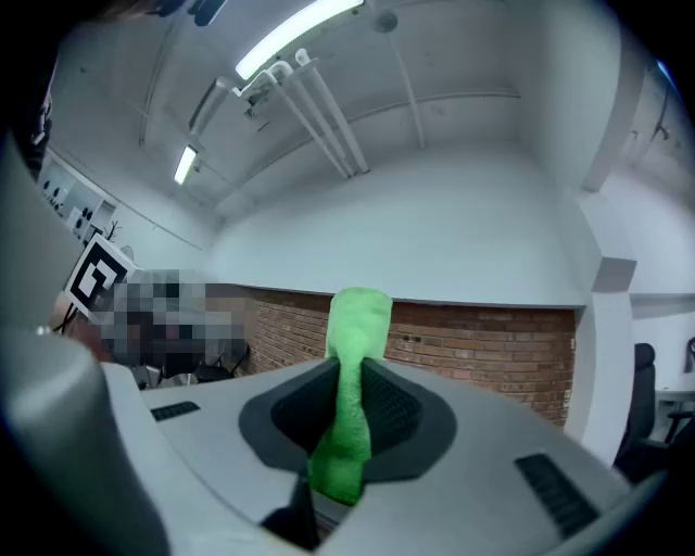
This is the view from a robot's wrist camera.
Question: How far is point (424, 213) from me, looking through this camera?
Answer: about 1.07 meters

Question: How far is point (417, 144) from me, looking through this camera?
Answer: about 1.38 meters

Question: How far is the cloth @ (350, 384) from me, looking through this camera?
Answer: about 0.10 meters

